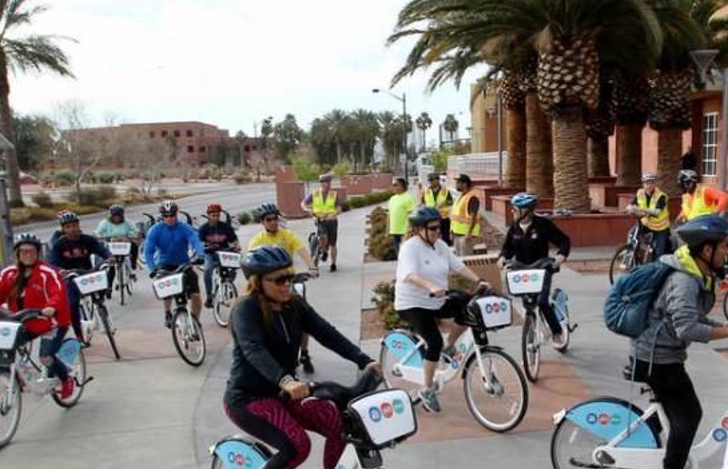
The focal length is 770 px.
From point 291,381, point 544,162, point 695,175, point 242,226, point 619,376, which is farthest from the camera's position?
point 242,226

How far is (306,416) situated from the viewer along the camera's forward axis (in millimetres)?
4217

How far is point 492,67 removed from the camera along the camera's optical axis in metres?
21.5

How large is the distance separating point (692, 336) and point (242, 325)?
7.98 feet

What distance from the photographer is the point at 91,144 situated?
49.0m

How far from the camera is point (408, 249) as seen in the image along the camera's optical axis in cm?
641

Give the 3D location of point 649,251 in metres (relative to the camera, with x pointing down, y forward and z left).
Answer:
(0.24, 10.70, -4.12)

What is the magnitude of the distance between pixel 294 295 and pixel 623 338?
5.81 metres

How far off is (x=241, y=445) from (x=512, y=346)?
4.96 meters

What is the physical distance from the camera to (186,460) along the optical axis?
6103mm

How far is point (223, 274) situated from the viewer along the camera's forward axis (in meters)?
11.3

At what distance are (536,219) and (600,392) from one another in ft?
6.48

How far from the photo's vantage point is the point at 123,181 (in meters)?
83.2

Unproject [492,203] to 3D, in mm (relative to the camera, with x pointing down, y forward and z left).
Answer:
(-1015, 25331, -4262)

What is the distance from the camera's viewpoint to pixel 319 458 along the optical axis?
19.4 feet

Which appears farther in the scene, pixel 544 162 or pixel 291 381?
pixel 544 162

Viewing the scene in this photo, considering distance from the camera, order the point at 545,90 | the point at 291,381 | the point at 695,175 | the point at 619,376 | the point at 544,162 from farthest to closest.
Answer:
the point at 544,162 > the point at 545,90 > the point at 695,175 > the point at 619,376 > the point at 291,381

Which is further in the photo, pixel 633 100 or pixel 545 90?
pixel 633 100

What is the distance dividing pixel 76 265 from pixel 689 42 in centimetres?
1579

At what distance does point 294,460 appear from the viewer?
4114mm

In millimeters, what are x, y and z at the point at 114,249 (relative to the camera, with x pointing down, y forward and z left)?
(269, 12796, 3893)

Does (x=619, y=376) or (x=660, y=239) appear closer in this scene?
(x=619, y=376)

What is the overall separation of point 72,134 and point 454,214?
38.6m
